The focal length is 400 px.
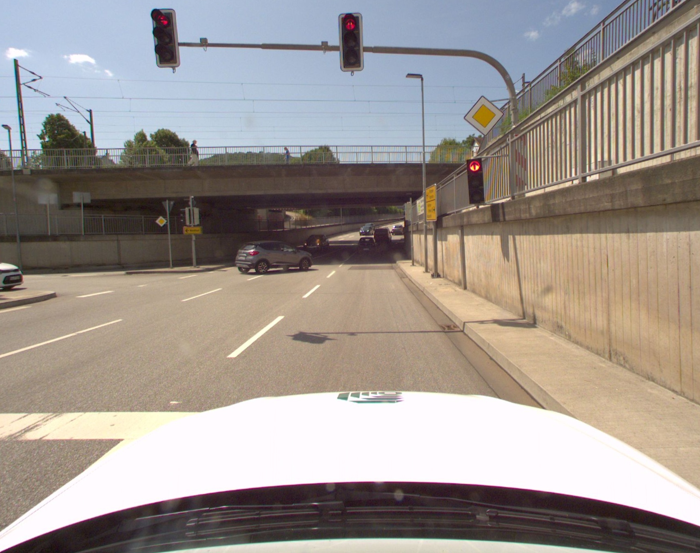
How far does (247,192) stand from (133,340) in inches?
905

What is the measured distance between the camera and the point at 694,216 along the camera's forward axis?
3014 mm

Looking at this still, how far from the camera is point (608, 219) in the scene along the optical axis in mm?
4147

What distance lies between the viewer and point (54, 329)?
7.59 meters

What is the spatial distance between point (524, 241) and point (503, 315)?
1421 mm

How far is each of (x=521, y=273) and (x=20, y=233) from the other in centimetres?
3152

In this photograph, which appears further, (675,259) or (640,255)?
(640,255)

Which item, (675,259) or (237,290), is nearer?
(675,259)

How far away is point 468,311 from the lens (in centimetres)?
779

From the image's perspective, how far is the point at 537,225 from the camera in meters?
5.97

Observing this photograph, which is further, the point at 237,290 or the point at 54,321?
the point at 237,290

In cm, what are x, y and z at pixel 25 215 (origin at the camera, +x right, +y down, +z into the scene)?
(-2121, -398, 2642)

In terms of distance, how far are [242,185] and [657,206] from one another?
2736 cm

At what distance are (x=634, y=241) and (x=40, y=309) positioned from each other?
39.7ft

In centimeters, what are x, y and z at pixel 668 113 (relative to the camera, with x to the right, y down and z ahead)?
(280, -140, 326)

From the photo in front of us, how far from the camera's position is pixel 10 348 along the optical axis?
20.3ft

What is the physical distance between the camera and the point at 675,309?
3.34 meters

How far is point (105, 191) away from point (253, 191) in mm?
9692

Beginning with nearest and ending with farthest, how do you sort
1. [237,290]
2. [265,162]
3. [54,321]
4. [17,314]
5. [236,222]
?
[54,321], [17,314], [237,290], [265,162], [236,222]

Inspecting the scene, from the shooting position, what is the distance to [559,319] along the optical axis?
554cm

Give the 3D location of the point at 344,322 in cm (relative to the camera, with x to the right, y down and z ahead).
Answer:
(-9, 85, 774)

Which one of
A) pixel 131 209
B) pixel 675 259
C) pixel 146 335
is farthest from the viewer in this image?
pixel 131 209

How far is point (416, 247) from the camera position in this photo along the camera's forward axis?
73.3 feet
